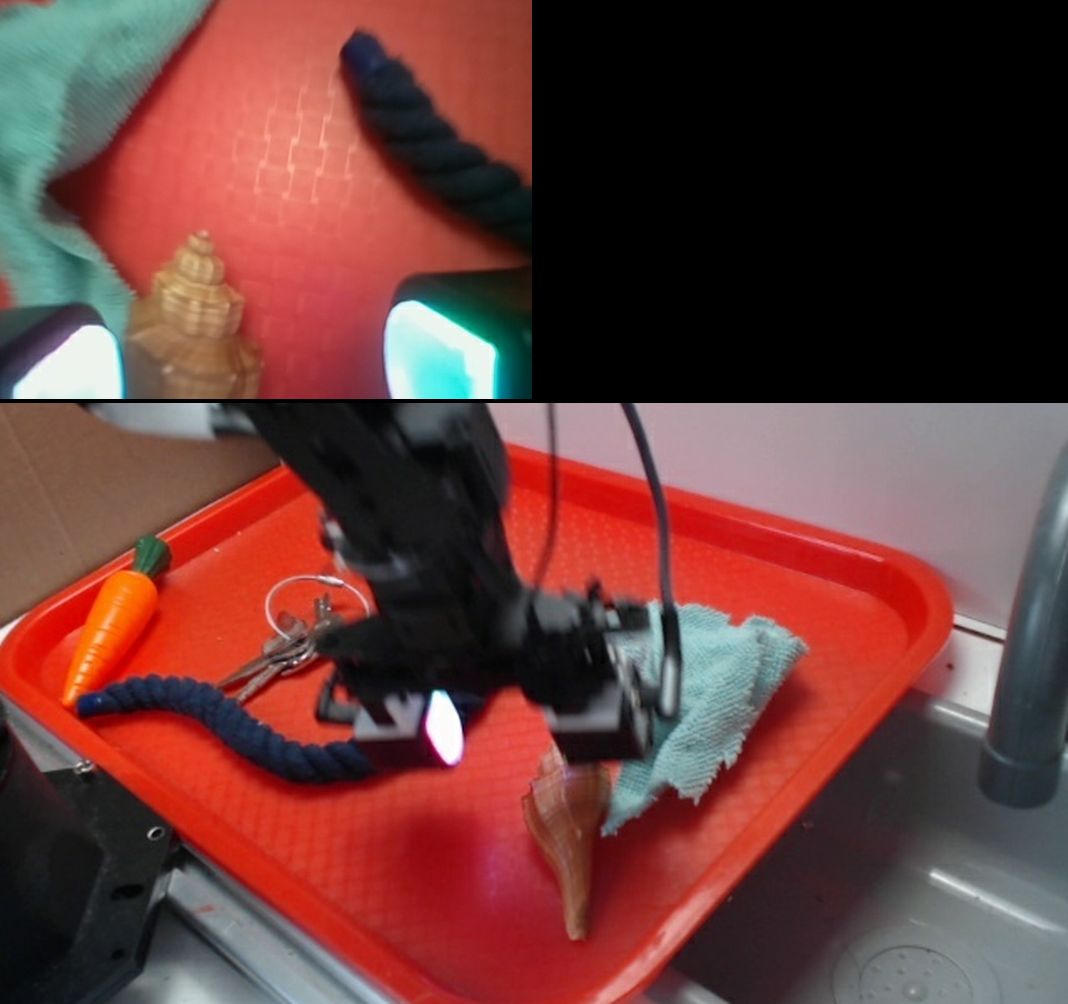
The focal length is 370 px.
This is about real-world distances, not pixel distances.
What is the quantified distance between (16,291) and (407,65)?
0.133 metres

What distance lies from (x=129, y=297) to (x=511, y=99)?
125mm

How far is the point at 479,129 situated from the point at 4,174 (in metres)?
0.144

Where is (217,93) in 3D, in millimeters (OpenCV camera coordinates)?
(-15, -34, 117)

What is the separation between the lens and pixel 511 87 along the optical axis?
0.108 meters

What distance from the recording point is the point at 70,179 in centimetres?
11.5

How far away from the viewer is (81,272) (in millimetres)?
103

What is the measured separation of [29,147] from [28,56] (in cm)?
3.4

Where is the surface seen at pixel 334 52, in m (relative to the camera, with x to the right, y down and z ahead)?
(0.022, -0.046, 0.115)

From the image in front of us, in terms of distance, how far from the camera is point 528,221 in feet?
0.308

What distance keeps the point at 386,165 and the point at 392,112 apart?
1.6 cm

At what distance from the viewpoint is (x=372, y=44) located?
104 mm

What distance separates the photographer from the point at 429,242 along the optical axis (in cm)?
10.3

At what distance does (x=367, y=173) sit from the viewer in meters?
0.108

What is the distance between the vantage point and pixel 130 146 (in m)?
0.116

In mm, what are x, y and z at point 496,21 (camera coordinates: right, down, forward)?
(73, -56, 112)

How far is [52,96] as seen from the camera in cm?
10.9

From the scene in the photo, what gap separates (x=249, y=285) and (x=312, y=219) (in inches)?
1.04
